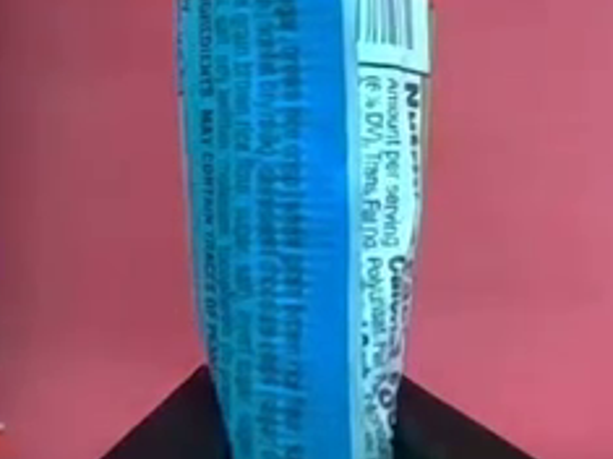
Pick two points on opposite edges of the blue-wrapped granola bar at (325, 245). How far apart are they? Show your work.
Actual size ≈ 2.3 cm
Edges: (190, 241), (415, 248)
Size in the image = √((415 − 190)² + (248 − 241)²) = 225 px
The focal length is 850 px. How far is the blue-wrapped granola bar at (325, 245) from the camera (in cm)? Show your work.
Distance = focal length × actual size ÷ size in the image = 850 × 2.3 ÷ 225 = 8.7 cm
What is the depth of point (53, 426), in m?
0.165
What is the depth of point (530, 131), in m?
0.159
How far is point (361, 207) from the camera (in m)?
0.080
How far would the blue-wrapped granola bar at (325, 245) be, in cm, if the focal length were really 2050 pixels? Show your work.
Distance = focal length × actual size ÷ size in the image = 2050 × 2.3 ÷ 225 = 21.0 cm
